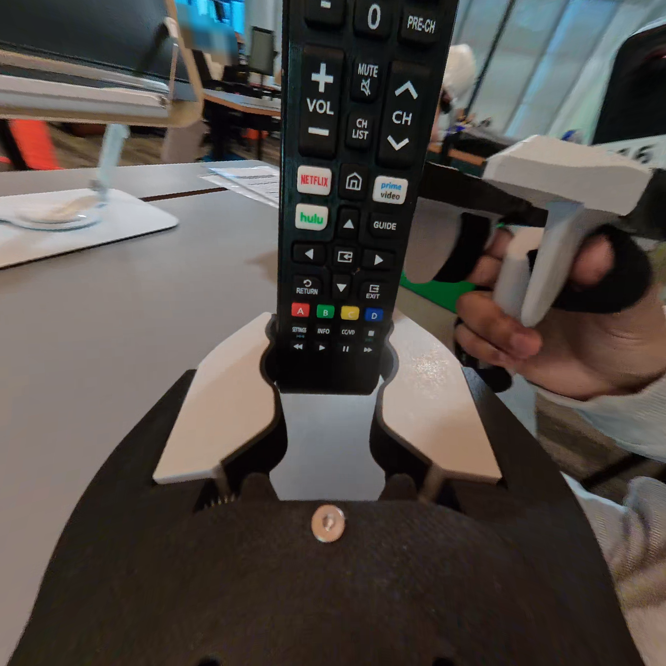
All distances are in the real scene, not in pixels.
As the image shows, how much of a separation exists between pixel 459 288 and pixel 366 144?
29.8cm

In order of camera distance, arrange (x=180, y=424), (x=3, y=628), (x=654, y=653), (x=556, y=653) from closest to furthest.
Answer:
1. (x=556, y=653)
2. (x=180, y=424)
3. (x=3, y=628)
4. (x=654, y=653)

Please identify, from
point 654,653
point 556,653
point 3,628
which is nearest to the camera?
point 556,653

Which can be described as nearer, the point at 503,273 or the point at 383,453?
the point at 383,453

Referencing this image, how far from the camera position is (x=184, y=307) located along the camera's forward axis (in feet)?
0.893

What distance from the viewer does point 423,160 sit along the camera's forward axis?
3.37 inches

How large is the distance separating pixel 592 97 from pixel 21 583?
7.172 m

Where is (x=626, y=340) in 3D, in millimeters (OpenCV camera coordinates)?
(148, 4, 141)

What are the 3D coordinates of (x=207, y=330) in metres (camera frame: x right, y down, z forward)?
(-0.114, -0.003, 0.255)

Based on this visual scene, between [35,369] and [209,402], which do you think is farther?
[35,369]

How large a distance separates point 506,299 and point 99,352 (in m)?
0.286

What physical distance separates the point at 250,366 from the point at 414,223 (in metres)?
0.117

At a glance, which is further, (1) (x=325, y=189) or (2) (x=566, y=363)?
(2) (x=566, y=363)

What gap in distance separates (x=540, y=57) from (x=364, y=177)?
7.418 meters

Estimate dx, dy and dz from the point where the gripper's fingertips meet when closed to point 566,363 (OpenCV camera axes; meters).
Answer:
(0.146, 0.028, 0.028)

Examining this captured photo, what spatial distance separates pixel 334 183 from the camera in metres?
0.086

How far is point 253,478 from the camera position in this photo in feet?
0.197

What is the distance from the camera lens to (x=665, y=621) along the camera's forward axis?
0.169m

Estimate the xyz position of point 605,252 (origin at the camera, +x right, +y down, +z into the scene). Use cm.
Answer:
(10.1, -3.0, 10.4)

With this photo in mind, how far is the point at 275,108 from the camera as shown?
7.550 ft

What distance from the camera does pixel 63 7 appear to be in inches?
9.24

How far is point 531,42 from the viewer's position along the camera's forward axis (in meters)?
4.685

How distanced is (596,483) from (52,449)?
1223 mm

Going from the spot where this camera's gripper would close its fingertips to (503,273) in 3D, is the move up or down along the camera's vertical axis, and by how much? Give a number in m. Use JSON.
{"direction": "up", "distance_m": 0.025}

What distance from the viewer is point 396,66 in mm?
74

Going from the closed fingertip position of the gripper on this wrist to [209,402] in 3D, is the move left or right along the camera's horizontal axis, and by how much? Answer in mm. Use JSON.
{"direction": "left", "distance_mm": 33}

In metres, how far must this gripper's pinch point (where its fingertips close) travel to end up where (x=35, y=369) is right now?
0.215
